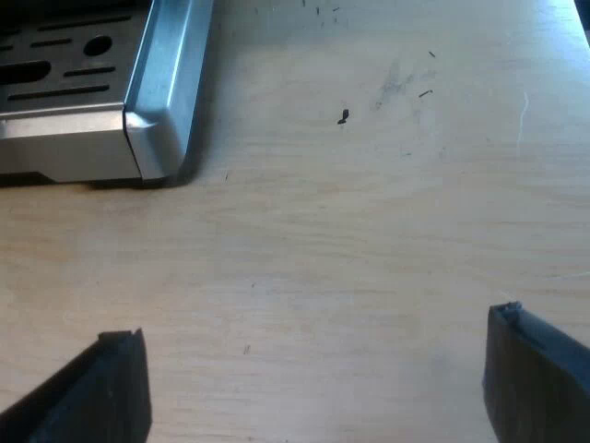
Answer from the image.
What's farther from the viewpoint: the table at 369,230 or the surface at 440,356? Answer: table at 369,230
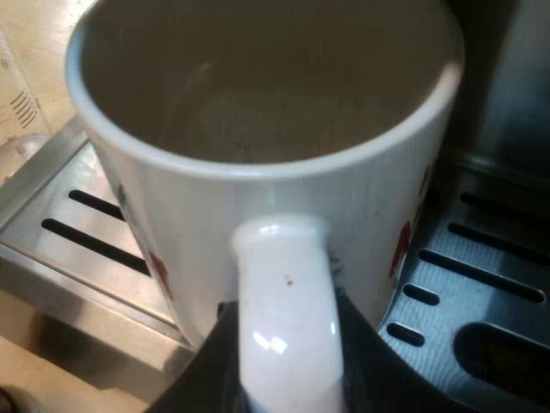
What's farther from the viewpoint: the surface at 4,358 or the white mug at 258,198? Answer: surface at 4,358
